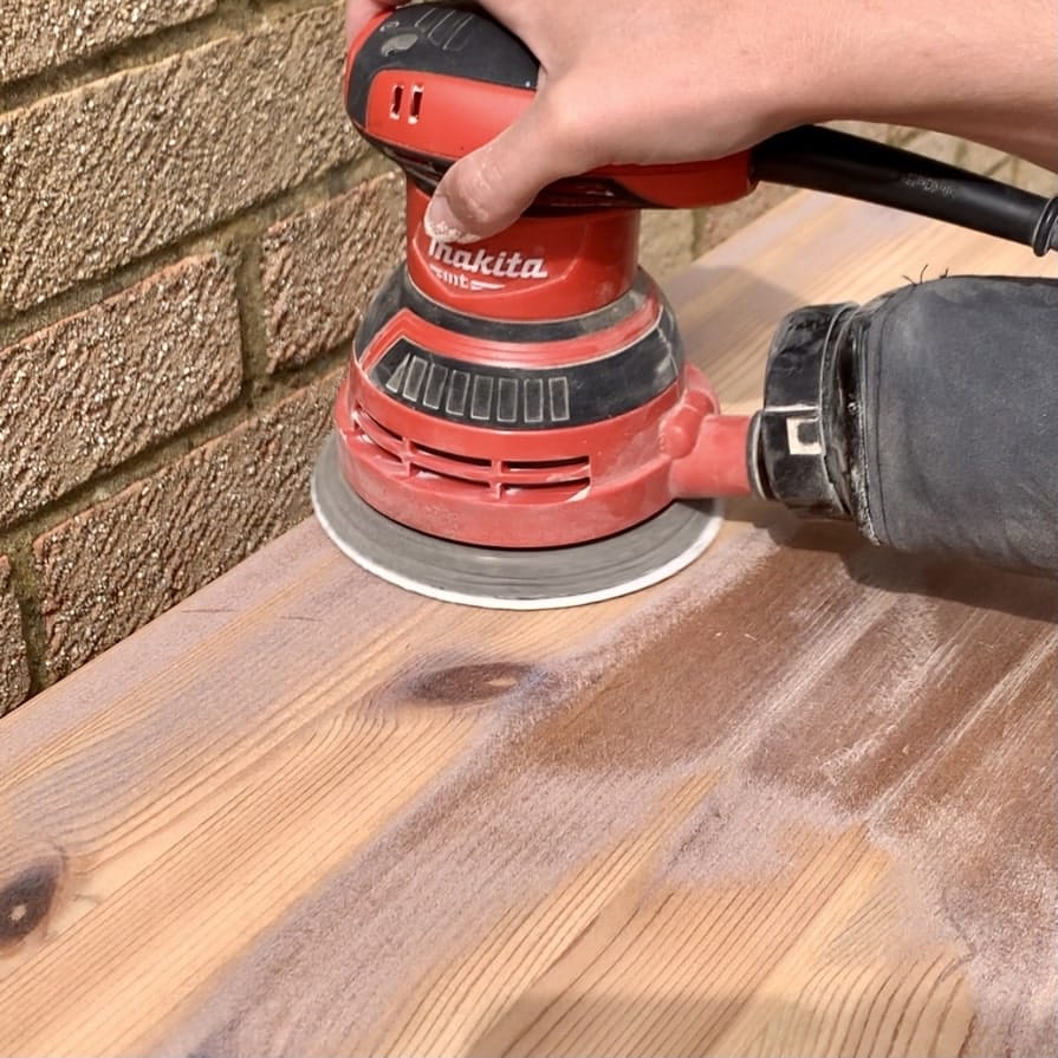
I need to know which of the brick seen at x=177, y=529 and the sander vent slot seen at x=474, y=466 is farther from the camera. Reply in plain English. The brick sits farther back.
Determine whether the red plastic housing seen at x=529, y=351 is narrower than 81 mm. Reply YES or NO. NO
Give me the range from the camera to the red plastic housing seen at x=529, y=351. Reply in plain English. I'd estimate 629 mm.
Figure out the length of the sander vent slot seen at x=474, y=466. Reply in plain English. I'd say 69 mm.
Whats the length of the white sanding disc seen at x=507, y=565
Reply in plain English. That's around 111 mm.
